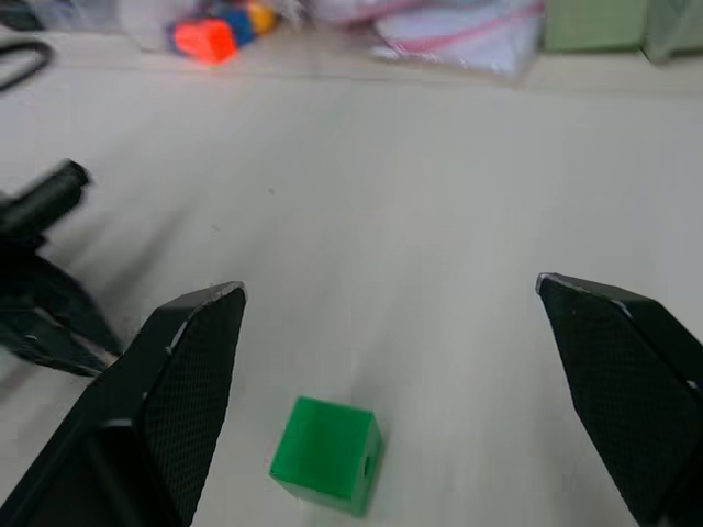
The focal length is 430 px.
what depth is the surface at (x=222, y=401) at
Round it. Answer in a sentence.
It's roughly 0.08 m from the lens.
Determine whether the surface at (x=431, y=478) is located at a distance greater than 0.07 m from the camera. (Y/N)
Y
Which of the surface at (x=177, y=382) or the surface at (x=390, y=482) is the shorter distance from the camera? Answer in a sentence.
It looks like the surface at (x=177, y=382) is nearer.
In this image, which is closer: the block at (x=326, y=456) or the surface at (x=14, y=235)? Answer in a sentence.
The block at (x=326, y=456) is closer.
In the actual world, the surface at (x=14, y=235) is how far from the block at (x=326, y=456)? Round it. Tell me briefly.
0.16 m
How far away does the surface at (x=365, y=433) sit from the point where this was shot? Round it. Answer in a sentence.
It's 0.14 m away.
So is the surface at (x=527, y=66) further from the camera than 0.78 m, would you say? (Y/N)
N
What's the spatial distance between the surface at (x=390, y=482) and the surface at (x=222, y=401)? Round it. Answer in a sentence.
They're about 0.10 m apart.
